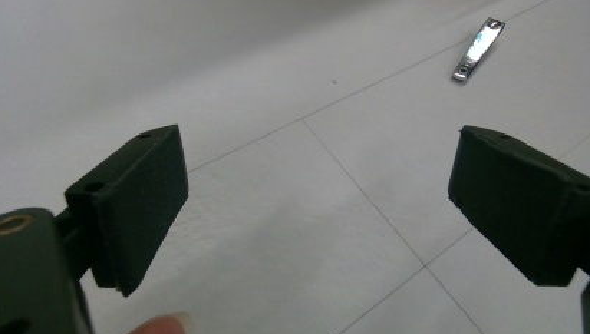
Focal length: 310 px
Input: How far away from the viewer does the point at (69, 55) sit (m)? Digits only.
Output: 0.187
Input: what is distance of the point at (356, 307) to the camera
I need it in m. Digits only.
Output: 0.117
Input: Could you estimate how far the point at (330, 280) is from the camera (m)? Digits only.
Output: 0.122
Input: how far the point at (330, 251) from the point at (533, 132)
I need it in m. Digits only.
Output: 0.133
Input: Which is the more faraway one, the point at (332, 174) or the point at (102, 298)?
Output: point at (332, 174)
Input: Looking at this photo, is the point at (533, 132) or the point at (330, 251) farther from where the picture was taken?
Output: point at (533, 132)
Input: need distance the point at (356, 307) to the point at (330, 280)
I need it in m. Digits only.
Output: 0.014
